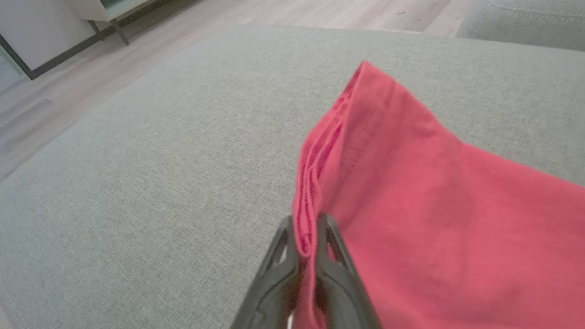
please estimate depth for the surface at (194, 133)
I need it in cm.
30.5
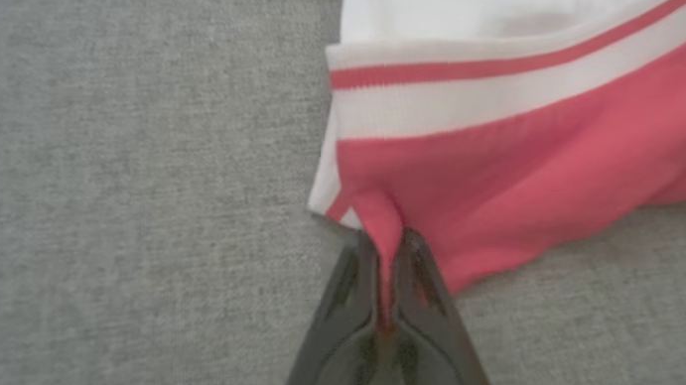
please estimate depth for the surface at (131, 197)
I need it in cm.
10.6
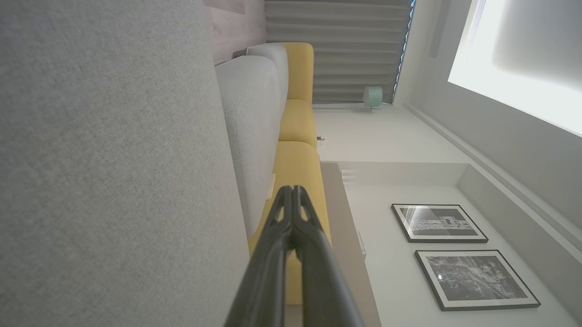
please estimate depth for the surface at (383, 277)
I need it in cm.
140.8
